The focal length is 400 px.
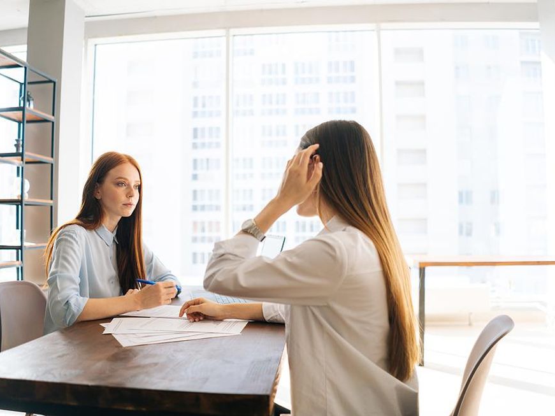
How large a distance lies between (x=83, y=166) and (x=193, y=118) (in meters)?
1.30

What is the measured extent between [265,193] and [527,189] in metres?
2.60

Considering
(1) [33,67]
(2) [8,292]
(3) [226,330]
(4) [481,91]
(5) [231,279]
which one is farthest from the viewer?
(4) [481,91]

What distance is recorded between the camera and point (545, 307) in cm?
383

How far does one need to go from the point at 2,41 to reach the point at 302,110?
134 inches

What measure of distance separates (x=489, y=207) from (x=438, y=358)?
1.79m

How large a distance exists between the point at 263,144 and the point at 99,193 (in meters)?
2.60

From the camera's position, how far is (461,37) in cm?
404

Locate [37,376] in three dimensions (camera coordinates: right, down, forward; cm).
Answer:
(-45, 31, 73)

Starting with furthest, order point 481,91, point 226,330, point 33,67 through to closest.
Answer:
1. point 481,91
2. point 33,67
3. point 226,330

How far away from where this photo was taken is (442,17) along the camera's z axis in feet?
13.0

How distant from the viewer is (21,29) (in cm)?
426

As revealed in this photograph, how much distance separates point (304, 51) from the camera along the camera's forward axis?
4099mm

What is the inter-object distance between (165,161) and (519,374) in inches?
139

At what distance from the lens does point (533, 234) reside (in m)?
3.96

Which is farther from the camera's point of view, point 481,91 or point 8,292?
point 481,91

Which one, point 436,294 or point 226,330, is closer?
point 226,330

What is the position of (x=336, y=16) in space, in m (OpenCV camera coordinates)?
(0.59, -1.91, 3.98)

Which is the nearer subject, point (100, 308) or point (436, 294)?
point (100, 308)

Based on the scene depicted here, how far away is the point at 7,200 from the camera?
3142 mm

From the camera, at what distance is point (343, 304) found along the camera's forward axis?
0.89 metres

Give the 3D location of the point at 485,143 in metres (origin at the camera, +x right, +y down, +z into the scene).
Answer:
(2.04, -0.64, 3.97)

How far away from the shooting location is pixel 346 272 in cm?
86
